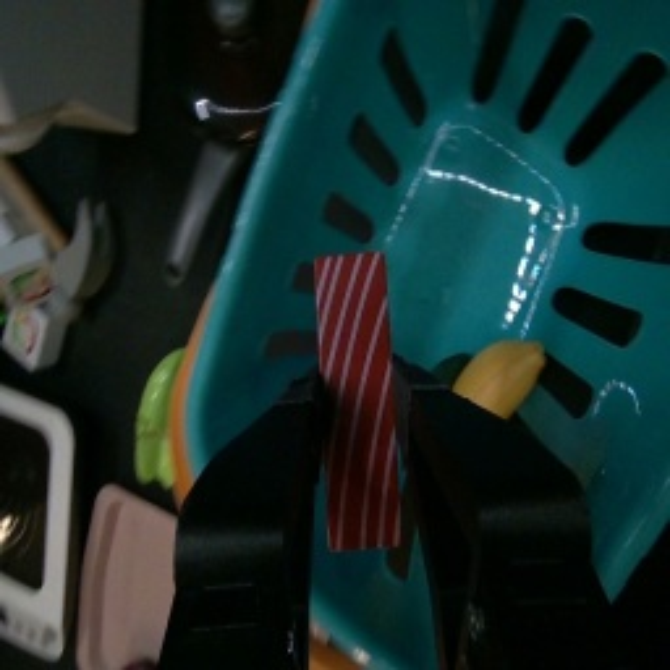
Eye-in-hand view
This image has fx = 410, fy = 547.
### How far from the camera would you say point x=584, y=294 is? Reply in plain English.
About 22.6 cm.

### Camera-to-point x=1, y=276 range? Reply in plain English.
About 30.2 cm.

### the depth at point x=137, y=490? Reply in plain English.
34.8 cm, roughly.

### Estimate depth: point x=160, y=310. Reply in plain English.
Somewhere near 32.5 cm.

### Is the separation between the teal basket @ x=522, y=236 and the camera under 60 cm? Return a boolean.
true

